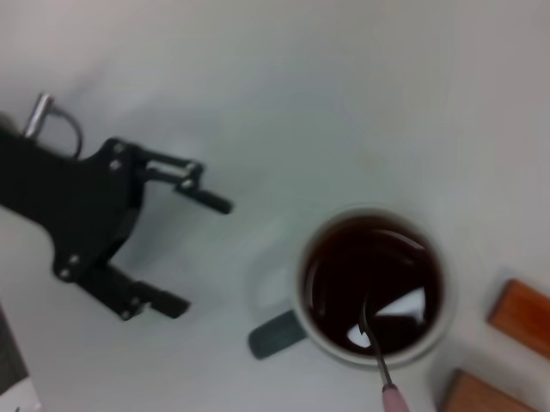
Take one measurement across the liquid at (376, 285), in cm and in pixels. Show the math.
Physical span ~ 6.9 cm
Edges: (303, 285), (440, 285)
Span in the image = 440 - 303 = 137 px
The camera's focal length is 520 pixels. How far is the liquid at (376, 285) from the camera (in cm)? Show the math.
Depth = focal length * physical span / span in the image = 520 * 6.9 / 137 = 26.2 cm
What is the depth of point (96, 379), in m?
0.36
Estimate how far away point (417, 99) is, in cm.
36.5
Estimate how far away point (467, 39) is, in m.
0.37
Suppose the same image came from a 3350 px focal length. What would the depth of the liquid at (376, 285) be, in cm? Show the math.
Depth = focal length * physical span / span in the image = 3350 * 6.9 / 137 = 168.7 cm
